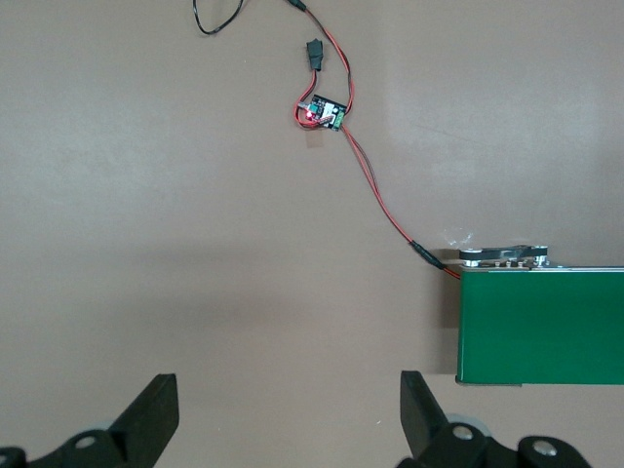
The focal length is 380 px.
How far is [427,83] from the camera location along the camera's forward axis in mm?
513

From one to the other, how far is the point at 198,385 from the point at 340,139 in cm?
42.9

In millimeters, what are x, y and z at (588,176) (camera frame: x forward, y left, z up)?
(518, -378, 85)

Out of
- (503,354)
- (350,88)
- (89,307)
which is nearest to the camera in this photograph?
(503,354)

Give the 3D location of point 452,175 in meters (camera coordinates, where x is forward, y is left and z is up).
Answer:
(0.527, -0.193, 0.087)

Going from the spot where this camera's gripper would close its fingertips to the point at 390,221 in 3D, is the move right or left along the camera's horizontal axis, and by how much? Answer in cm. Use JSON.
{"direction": "right", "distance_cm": 11.8}

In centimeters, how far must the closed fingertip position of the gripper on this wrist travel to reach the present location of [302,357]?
42.3

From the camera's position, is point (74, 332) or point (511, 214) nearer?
point (511, 214)

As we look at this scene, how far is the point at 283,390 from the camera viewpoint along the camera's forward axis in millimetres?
578

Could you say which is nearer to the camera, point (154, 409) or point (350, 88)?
point (154, 409)

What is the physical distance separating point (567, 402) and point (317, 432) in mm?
379

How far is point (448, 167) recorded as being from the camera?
0.526 metres

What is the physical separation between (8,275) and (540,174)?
800 millimetres

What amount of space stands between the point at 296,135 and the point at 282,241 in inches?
5.99

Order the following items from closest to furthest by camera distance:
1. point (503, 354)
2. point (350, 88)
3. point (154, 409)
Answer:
point (154, 409), point (503, 354), point (350, 88)

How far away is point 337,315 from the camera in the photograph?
0.560 meters

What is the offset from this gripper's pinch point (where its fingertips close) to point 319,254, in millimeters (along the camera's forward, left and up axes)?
(385, -17, 38)

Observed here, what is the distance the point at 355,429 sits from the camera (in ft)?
1.907

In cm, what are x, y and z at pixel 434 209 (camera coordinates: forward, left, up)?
(53.4, -16.9, 4.1)

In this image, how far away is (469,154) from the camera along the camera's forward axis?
522 mm

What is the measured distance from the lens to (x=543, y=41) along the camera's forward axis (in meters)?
0.500

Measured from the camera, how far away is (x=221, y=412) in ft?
1.927

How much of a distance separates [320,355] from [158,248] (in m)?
0.290

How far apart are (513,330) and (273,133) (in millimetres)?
412

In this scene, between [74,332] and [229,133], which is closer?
[229,133]

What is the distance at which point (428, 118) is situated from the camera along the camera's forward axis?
1.703ft

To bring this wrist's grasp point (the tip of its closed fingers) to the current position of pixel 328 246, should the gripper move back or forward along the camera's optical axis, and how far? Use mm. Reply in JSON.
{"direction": "forward", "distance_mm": 383}
